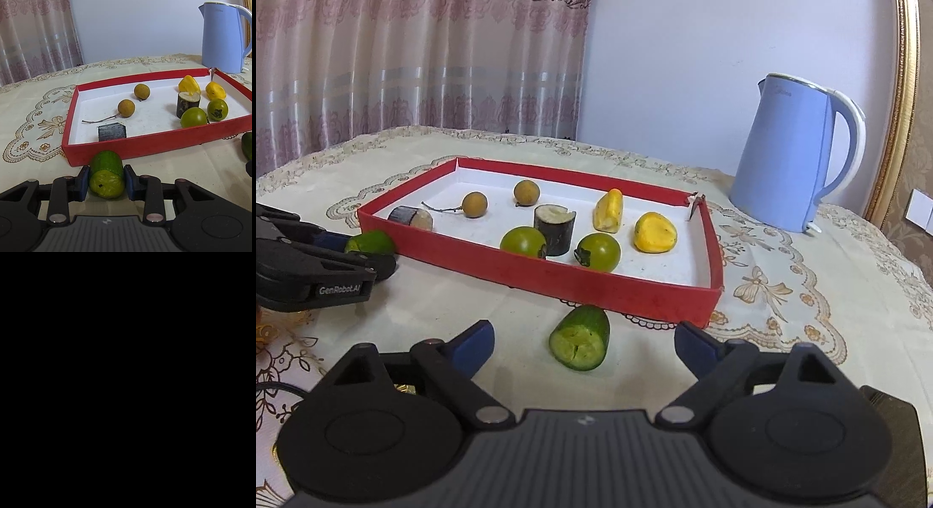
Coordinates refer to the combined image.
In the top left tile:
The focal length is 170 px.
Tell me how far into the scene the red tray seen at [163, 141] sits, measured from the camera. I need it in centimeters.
about 17 cm

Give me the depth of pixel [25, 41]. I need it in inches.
about 30 in

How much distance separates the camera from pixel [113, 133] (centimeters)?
about 17 cm

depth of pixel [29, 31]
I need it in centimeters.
about 76 cm

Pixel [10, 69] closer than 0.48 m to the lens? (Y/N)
N

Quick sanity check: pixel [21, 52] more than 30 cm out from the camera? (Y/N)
Y

